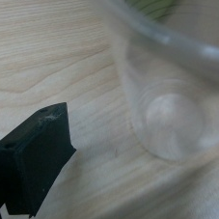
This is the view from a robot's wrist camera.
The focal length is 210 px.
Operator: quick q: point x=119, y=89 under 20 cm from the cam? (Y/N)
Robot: Y
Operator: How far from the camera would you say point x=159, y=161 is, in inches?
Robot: Approximately 4.4 in.
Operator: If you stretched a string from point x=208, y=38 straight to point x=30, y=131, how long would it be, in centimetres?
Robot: They're about 13.5 cm apart.
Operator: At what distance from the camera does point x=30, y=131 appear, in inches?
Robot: The depth is 2.8 in.
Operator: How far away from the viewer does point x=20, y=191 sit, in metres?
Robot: Roughly 0.067 m.
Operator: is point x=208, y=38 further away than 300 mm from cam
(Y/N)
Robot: N
